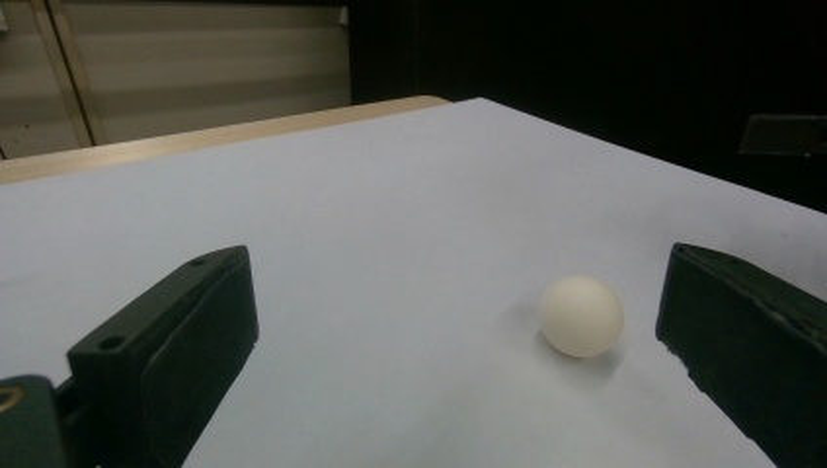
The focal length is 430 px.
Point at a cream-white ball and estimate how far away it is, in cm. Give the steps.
Pixel: (582, 309)
Edge pixels: (541, 315), (623, 315)
Size in the image = 623 - 541 = 82 px
True size ≈ 3.7 cm
Depth = focal length · true size / size in the image = 430 · 3.7 / 82 = 19.4 cm
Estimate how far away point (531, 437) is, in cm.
17.6
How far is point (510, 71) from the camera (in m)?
1.058
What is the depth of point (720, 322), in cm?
7.0
